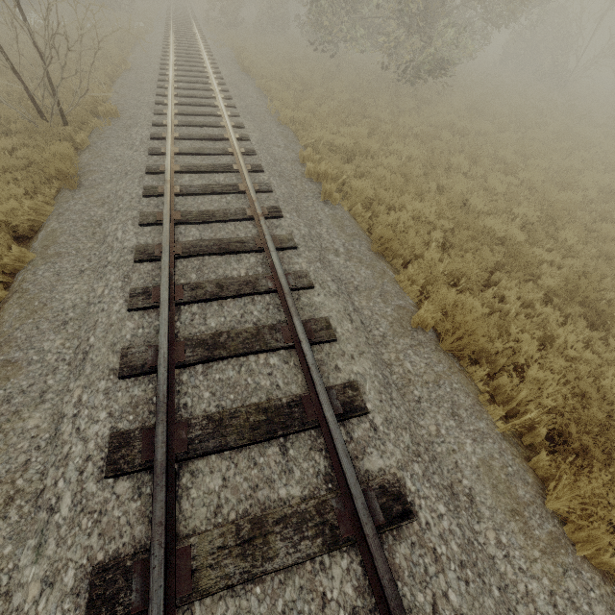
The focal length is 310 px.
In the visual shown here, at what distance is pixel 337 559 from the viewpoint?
244 cm

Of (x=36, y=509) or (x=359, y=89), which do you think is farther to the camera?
(x=359, y=89)

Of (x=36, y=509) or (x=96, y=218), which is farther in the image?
(x=96, y=218)

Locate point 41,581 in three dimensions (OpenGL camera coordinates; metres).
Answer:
(-1.91, -1.98, -2.21)

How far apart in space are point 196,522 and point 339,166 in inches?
317

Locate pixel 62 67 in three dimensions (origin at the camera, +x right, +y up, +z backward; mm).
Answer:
(-6036, 5918, -7590)

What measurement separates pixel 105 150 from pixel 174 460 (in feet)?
25.8

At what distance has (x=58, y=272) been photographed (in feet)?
14.7

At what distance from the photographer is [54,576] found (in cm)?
222

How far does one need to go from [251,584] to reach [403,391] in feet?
7.78

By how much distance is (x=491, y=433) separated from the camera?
349cm

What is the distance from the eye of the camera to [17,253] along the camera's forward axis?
459cm

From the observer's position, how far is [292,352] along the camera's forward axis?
3.76m

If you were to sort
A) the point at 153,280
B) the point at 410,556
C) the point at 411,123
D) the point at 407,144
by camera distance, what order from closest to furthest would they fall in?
the point at 410,556 < the point at 153,280 < the point at 407,144 < the point at 411,123

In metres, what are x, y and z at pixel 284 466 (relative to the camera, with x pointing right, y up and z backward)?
(-0.21, -1.48, -2.86)

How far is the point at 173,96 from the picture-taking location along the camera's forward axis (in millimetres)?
10195

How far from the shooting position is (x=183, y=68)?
13.2m

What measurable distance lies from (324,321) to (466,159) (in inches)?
353

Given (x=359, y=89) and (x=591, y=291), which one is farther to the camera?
(x=359, y=89)

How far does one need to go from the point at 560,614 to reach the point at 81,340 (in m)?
5.33

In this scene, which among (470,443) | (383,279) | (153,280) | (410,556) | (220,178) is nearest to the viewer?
(410,556)

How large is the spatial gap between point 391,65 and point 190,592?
26.2m

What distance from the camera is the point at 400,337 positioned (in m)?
4.30
